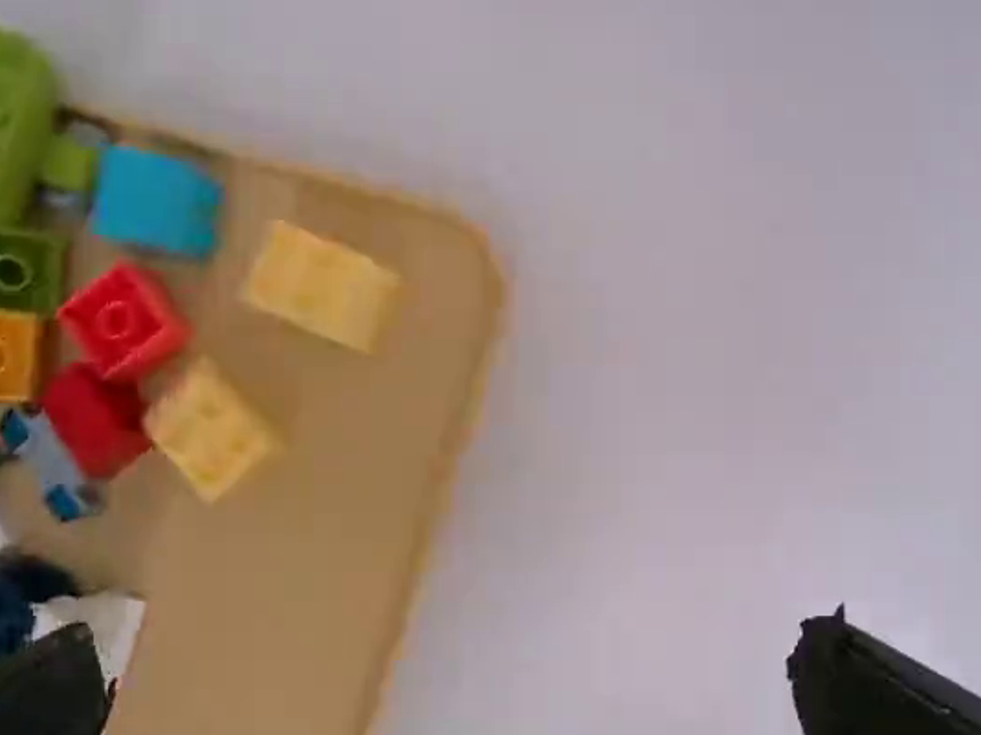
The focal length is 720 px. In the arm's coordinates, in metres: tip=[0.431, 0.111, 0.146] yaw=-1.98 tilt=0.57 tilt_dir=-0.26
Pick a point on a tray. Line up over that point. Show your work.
Tray: pixel (268, 635)
Where the gripper would land: (491, 545)
Gap right in the image ≈ -0.085 m
Gap up in the image ≈ -0.033 m
Image right, in the arm's axes = (cos(yaw), sin(yaw)) = (cos(-1.98), sin(-1.98)) = (-0.398, -0.917)
Image up, in the arm's axes = (-sin(yaw), cos(yaw)) = (0.917, -0.398)
Move = gap right × image right + gap up × image up = -0.085 × (-0.398, -0.917) + (-0.033) × (0.917, -0.398) = (0.004, 0.091) m
Goal = tip + move = (0.431, 0.111) + (0.004, 0.091) = (0.435, 0.202) m
Length of the move = √(0.004² + 0.091²) = 0.091 m
Lined up before the move (within 0.02 m)? 0.091 ≥ 0.02, so no
